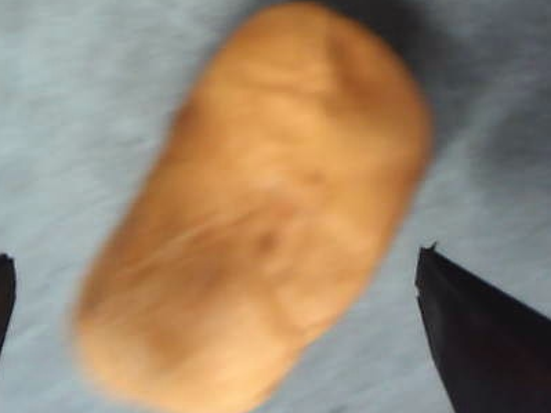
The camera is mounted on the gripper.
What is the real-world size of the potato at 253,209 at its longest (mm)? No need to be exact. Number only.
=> 87
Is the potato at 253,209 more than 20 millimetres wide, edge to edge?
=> yes
